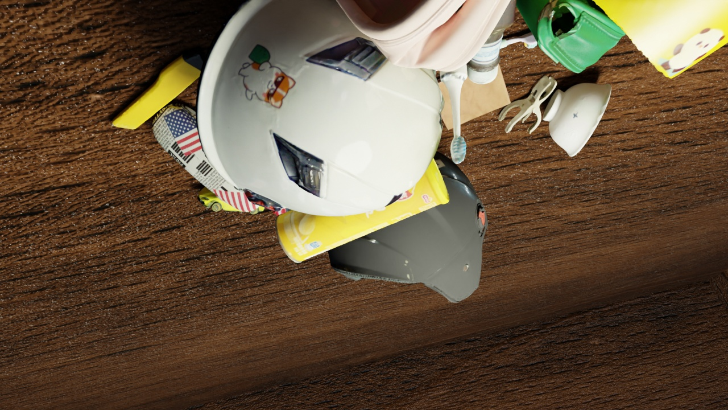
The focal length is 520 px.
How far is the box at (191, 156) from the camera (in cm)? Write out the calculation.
Edges: (166, 105), (242, 211)
Real span parallel to the image plane ≈ 16.0 cm
Span in the image = √((242 - 166)² + (211 - 105)²) = 130 px
Depth = focal length × real span / span in the image = 520 × 16.0 / 130 = 64.0 cm
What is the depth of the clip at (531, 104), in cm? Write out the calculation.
Edges: (499, 120), (553, 78)
Real span parallel to the image plane ≈ 10.7 cm
Span in the image = √((553 - 499)² + (120 - 78)²) = 68 px
Depth = focal length × real span / span in the image = 520 × 10.7 / 68 = 81.8 cm
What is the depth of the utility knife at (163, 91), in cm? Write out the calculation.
Edges: (118, 127), (201, 56)
Real span parallel to the image plane ≈ 12.2 cm
Span in the image = √((201 - 118)² + (127 - 56)²) = 109 px
Depth = focal length × real span / span in the image = 520 × 12.2 / 109 = 58.2 cm
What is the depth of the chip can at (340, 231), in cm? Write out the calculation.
Edges: (279, 242), (443, 176)
Real span parallel to the image plane ≈ 22.1 cm
Span in the image = √((443 - 279)² + (242 - 176)²) = 177 px
Depth = focal length × real span / span in the image = 520 × 22.1 / 177 = 64.9 cm
